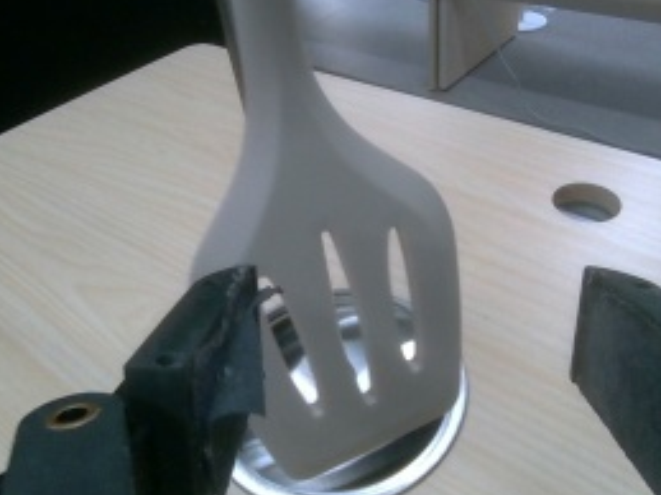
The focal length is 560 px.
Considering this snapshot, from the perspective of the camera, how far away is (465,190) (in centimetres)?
43.8

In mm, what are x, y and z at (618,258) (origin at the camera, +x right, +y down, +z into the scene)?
(195, 8, 362)

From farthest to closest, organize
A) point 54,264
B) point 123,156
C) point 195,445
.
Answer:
1. point 123,156
2. point 54,264
3. point 195,445

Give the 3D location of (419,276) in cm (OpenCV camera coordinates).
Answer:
(2.6, 0.9, 15.9)

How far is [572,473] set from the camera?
10.24 inches

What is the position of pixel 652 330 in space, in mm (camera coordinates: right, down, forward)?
(46, 12, 75)

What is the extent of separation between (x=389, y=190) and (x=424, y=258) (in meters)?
0.023

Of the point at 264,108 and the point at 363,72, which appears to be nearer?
the point at 264,108

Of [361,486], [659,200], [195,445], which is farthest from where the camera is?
[659,200]

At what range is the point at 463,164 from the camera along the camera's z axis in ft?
1.523

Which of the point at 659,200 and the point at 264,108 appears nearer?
the point at 264,108

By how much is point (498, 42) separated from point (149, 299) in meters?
2.090

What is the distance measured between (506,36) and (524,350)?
7.037 ft

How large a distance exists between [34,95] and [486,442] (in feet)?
2.522

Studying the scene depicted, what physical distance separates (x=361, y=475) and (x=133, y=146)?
0.402 m

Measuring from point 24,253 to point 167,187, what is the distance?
120mm

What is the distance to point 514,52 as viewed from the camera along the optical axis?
6.925ft

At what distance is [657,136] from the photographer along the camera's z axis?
5.243ft

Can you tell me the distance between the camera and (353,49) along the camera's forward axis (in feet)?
7.549

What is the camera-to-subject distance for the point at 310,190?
5.73 inches

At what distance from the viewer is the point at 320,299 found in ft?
0.509

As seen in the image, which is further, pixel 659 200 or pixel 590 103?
pixel 590 103

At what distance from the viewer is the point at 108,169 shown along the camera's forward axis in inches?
20.54
